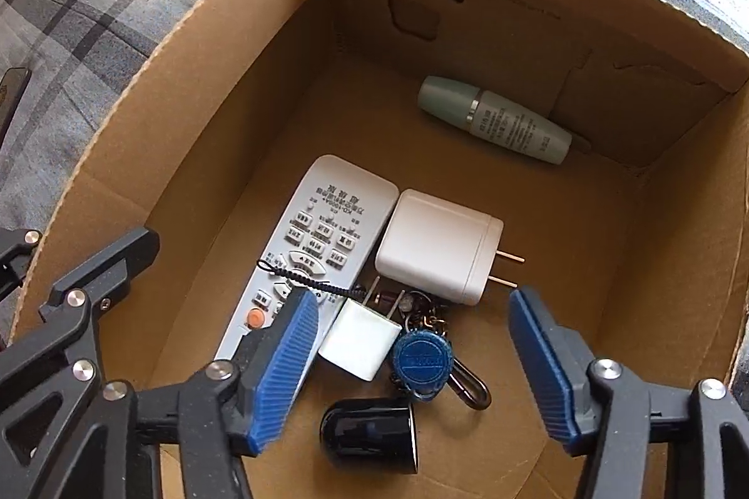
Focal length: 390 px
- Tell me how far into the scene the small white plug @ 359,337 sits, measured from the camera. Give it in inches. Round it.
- Approx. 6 inches.
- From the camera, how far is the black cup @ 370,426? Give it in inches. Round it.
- Approx. 5 inches.
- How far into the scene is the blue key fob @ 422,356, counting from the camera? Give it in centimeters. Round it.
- Approx. 16 centimeters.
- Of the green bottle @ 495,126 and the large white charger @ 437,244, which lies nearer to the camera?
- The large white charger.
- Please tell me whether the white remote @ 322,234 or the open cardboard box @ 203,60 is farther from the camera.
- The white remote.
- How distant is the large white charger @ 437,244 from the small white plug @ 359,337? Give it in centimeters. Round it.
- Approx. 5 centimeters.
